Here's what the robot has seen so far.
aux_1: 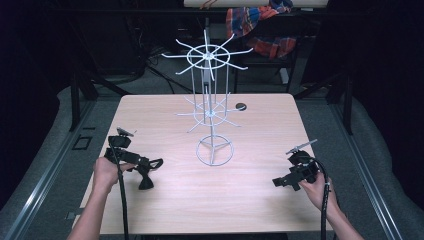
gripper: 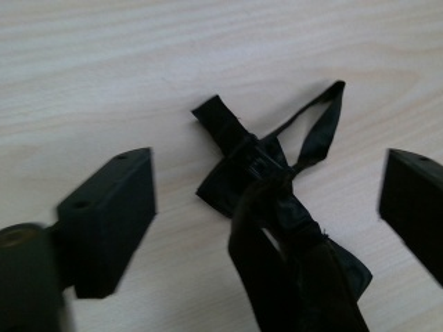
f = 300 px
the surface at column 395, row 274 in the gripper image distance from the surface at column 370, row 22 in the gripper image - 14.7 centimeters
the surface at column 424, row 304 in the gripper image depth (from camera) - 16.2 centimeters
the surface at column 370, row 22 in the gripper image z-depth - 16.9 centimeters
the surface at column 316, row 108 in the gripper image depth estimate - 16.3 centimeters
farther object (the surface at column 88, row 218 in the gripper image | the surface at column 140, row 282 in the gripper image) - The surface at column 140, row 282 in the gripper image
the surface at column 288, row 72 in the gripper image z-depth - 16.3 centimeters
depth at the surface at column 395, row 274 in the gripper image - 16.1 centimeters
